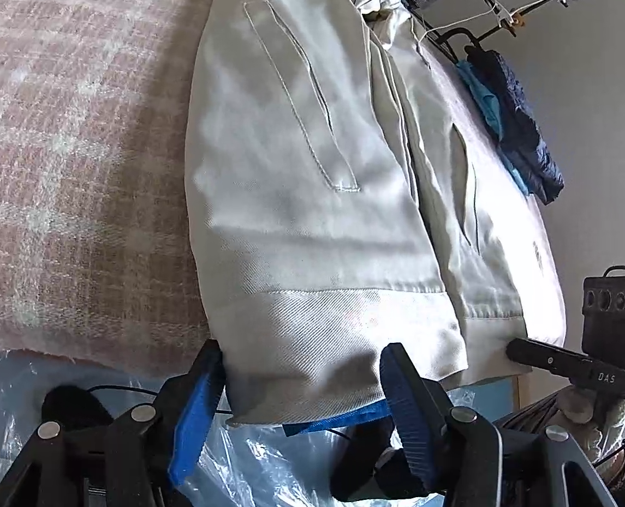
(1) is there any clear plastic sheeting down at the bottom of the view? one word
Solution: Yes
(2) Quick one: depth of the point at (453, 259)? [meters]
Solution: The point at (453, 259) sits about 0.223 metres away.
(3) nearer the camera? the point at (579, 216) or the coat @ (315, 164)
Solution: The coat @ (315, 164) is nearer the lens.
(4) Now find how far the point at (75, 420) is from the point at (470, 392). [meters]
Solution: 0.914 metres or so.
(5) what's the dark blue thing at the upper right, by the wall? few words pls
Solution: a hanging dark blue garment
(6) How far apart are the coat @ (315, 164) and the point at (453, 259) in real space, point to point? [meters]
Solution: Best guess: 0.126 metres.
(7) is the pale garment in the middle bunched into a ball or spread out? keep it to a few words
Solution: spread out lengthwise
